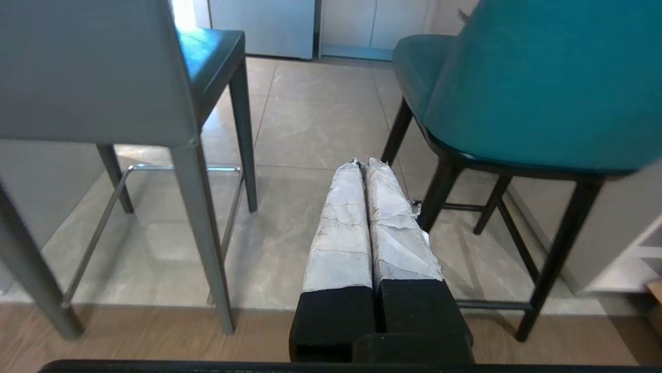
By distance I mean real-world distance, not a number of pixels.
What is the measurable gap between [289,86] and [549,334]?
160.1 centimetres

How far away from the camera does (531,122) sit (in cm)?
42.8

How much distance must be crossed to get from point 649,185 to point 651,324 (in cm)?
48.7

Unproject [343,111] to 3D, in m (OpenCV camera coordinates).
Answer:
(0.064, -0.405, 1.712)

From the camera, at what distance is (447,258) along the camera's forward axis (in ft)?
3.442

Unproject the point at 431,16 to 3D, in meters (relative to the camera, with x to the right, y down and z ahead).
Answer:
(0.623, -1.078, 2.064)

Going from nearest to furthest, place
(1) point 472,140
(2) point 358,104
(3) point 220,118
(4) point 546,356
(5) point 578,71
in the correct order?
(5) point 578,71 < (1) point 472,140 < (4) point 546,356 < (3) point 220,118 < (2) point 358,104

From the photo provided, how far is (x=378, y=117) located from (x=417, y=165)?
40.5cm

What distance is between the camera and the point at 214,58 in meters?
0.600

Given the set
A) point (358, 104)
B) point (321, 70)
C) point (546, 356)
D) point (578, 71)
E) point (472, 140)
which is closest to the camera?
point (578, 71)

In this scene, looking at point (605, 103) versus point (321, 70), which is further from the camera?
point (321, 70)

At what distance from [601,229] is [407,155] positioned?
0.763 metres

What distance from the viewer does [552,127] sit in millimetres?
431

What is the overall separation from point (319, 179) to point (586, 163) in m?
0.910

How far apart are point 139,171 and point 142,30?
982 mm

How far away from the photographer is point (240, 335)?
814 millimetres

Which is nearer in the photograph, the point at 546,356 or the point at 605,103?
the point at 605,103

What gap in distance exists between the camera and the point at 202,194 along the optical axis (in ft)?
1.739

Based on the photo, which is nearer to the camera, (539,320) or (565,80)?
(565,80)

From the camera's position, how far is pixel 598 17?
1.064 ft

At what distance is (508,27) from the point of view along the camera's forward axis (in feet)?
1.182

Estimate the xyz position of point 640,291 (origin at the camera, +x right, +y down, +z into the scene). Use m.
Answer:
(0.820, 0.265, 0.879)

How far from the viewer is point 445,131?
0.501 m
